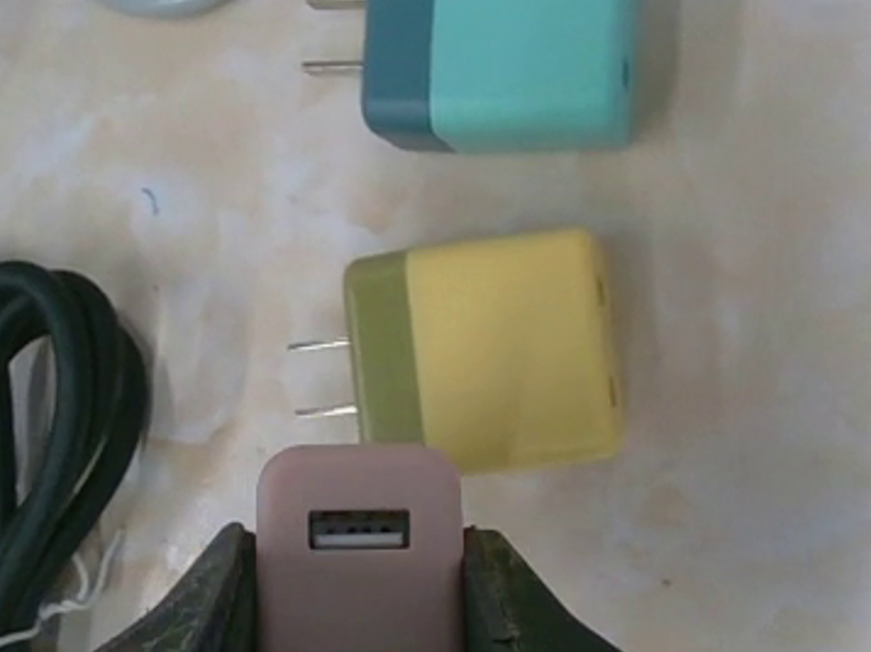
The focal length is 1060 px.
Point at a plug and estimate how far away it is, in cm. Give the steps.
Position in the image: (498, 59)
Opposite edges: (368, 28), (638, 18)
Size in the image = sqrt((638 - 368)^2 + (28 - 18)^2) = 270 px
Real size ≈ 4.6 cm
Distance = focal length * real size / size in the image = 1060 * 4.6 / 270 = 18.1 cm
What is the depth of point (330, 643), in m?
0.123
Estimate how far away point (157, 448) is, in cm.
23.3
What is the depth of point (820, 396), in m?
0.188
